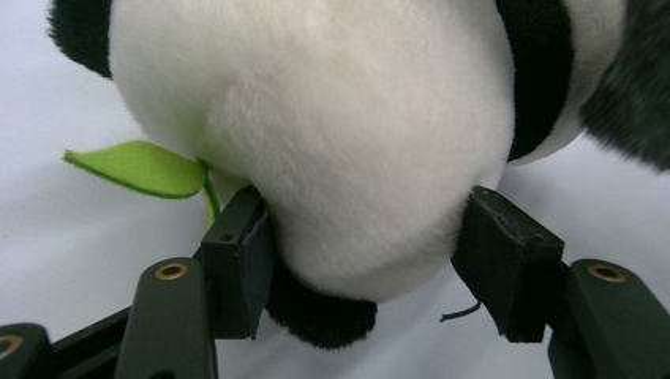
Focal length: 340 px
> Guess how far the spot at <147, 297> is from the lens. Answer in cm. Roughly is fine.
6 cm
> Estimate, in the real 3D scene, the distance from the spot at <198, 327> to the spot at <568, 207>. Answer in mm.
269 mm
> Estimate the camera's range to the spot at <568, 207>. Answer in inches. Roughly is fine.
10 in
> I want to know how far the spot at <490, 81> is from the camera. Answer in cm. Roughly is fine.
9 cm
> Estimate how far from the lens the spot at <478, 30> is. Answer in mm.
82 mm
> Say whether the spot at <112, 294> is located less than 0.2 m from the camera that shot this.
Yes
